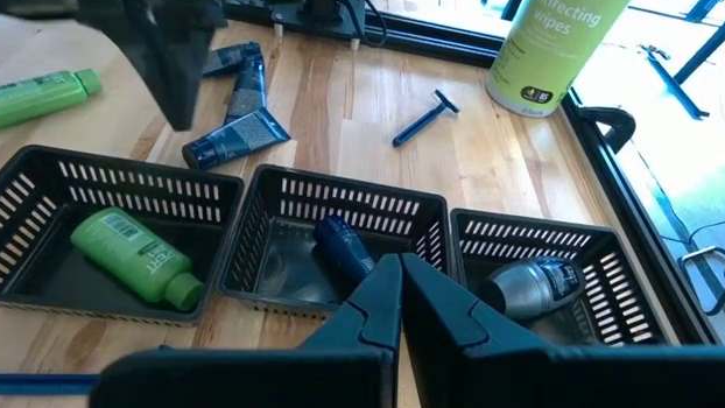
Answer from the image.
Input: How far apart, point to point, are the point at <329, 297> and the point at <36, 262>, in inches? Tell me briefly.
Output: The distance separating the point at <329, 297> and the point at <36, 262> is roughly 8 in.
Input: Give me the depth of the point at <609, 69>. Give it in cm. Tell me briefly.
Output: Measured from the camera, the point at <609, 69> is 257 cm away.
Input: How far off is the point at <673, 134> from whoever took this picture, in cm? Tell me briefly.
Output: The point at <673, 134> appears at a camera distance of 220 cm.
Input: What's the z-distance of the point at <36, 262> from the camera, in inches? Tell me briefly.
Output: The point at <36, 262> is at a depth of 11 in.
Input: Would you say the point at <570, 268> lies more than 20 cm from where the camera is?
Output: Yes
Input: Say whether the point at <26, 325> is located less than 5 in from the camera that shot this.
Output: No
